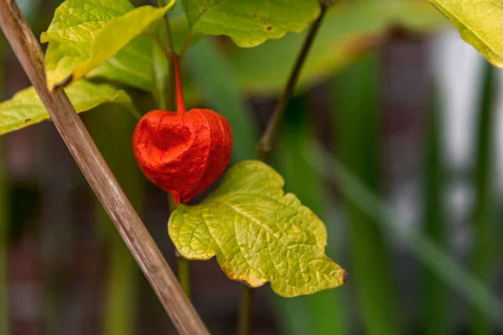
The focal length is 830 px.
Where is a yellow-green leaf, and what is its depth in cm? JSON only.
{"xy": [258, 233], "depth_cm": 40.4}
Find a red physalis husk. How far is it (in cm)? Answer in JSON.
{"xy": [183, 147], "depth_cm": 41.5}
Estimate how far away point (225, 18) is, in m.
0.424
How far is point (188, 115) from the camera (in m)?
0.414
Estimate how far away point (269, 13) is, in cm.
42.6
